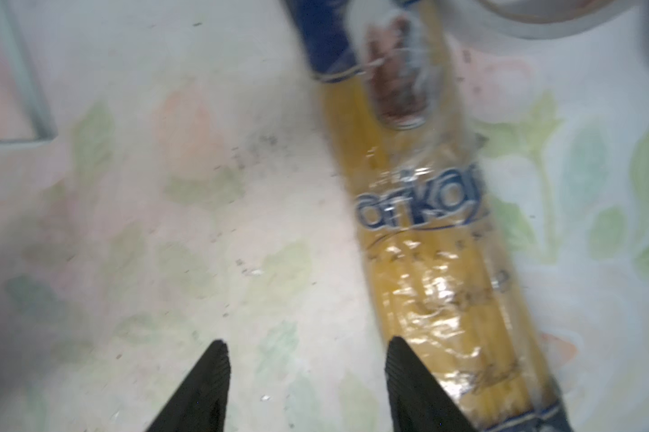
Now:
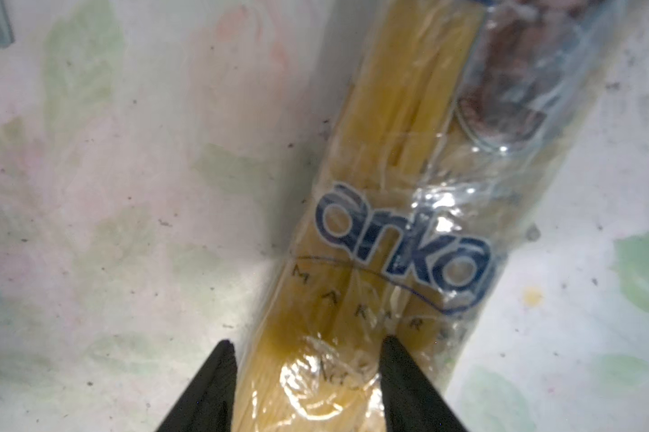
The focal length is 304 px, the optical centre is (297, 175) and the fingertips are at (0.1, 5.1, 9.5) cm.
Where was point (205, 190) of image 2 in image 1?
[172, 205]
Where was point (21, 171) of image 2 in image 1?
[65, 213]
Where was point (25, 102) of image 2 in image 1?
[65, 170]
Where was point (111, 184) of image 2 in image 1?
[116, 211]
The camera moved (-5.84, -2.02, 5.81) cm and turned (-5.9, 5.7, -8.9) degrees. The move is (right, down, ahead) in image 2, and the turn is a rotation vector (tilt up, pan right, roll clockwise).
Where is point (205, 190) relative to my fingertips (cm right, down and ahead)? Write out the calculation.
Match in image 1: (172, 205)
Lens distortion: small
Without the rotation = (172, 205) rotated by (5.9, -5.7, 8.9) degrees = (134, 151)
Parallax in x = 134 − 205 = -71 px
Pixels from centre = 134 − 297 = -163 px
Depth = (focal length × move right − pixels from centre × move ahead) / parallax = (304 × (-5.84) − (-163) × 5.81) / (-71) = (-1775.36 − (-947.03)) / (-71) = -828.33 / (-71) = 11.7 cm
Right of the camera = (x − centre x) × depth / focal length = (205 − 297) × 11.7 / 304 = -3.5 cm
Down from the camera = (y − centre y) × depth / focal length = (190 − 175) × 11.7 / 304 = 0.6 cm
Offset = (right, down, depth) − fingertips = (-3.5, 0.6, 11.7) − (0.1, 5.1, 9.5) = (-3.6, -4.5, 2.2) cm
Would the fingertips close on that exact spot? no
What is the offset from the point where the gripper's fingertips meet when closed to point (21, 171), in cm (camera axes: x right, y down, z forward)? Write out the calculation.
Match in image 1: (65, 213)
Lens distortion: small, but non-square pixels can throw off triangulation
Depth by eye ≈ 12.5 cm
Right of the camera = (x − centre x) × depth / focal length = (21 − 297) × 12.5 / 304 = -11.3 cm
Down from the camera = (y − centre y) × depth / focal length = (171 − 175) × 12.5 / 304 = -0.2 cm
Offset = (right, down, depth) − fingertips = (-11.3, -0.2, 12.5) − (0.1, 5.1, 9.5) = (-11.4, -5.3, 3.0) cm
Would the fingertips close on that exact spot? no
